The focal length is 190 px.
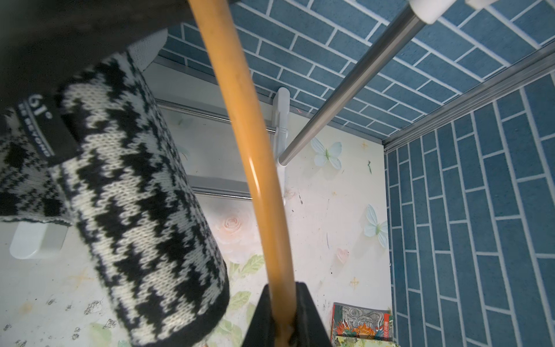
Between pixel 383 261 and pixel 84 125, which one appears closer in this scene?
pixel 84 125

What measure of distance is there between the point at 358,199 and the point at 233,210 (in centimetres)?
35.2

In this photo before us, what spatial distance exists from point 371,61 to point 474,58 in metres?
0.36

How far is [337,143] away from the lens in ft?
1.90

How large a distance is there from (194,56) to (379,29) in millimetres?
384

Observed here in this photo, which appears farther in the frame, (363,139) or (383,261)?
(363,139)

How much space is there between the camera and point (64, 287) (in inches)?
11.95

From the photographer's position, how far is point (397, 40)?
0.546 ft

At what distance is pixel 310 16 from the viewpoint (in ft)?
1.14

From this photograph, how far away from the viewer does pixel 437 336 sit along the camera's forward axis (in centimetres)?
44.7

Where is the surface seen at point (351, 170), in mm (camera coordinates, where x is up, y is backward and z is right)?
(25, -574, 210)

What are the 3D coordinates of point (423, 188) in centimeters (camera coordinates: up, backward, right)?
(-2.5, -56.5, 41.6)

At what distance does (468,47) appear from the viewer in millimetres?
363

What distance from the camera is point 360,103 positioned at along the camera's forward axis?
52.5cm

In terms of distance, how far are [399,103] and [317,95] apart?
8.56 inches

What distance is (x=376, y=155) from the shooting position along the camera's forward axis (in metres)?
0.63

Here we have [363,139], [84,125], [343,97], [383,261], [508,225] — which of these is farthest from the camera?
[363,139]

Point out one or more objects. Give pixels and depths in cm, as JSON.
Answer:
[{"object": "scarf", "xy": [135, 210], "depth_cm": 8.4}]
